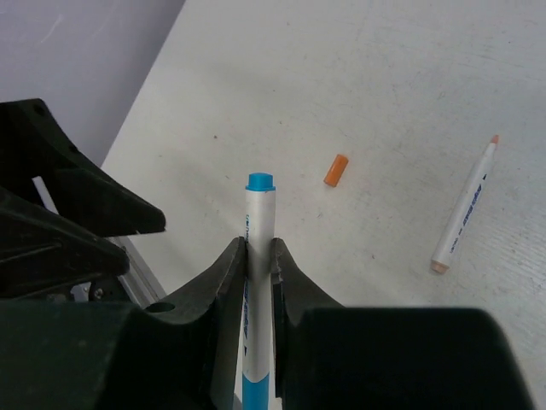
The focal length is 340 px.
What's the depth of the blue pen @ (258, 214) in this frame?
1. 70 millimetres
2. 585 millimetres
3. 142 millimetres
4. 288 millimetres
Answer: 3
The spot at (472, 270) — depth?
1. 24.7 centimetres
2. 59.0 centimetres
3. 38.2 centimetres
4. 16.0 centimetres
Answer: 1
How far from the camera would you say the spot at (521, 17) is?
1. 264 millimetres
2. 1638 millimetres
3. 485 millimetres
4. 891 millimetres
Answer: 1
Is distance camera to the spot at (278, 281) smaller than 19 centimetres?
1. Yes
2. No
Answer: 1
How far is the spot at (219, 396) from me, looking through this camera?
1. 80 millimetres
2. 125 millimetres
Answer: 1
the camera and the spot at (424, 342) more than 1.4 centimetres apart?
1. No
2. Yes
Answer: 2
